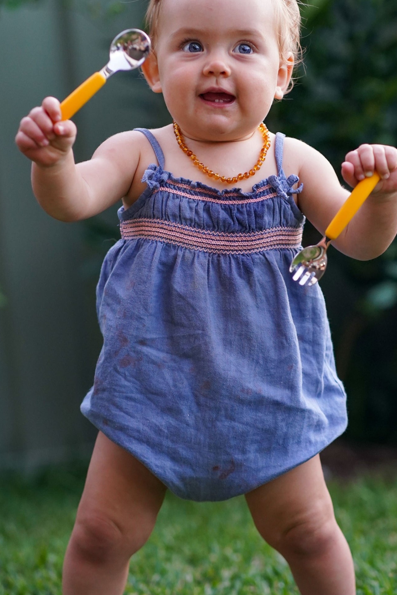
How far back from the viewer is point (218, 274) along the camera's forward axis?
4.28 ft

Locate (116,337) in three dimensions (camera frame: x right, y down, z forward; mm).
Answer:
(-120, 59, 1308)

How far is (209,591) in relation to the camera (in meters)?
1.76

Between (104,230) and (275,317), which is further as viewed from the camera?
(104,230)

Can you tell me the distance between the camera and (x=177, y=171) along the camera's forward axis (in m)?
1.32

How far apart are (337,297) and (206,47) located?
2215 mm

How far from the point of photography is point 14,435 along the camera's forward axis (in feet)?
10.6

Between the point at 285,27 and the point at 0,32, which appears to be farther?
the point at 0,32

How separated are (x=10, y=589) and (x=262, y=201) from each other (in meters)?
1.02

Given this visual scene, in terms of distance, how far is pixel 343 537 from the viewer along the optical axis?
1.38 meters

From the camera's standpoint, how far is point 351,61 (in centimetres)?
295

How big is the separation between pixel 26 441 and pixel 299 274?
7.27 ft

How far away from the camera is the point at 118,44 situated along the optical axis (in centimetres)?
121

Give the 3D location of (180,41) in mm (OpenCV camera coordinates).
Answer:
(-25, -365, 1280)

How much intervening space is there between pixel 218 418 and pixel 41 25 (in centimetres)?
226

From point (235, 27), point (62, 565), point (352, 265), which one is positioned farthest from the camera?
point (352, 265)

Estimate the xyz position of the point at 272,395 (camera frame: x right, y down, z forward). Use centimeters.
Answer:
(11, 14, 130)

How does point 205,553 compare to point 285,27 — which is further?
point 205,553

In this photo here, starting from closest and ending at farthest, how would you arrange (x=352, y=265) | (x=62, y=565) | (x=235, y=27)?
1. (x=235, y=27)
2. (x=62, y=565)
3. (x=352, y=265)

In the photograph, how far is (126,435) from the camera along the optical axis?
4.22 ft

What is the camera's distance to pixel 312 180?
135 cm

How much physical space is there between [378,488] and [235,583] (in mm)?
924

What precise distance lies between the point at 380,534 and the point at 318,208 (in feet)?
3.65
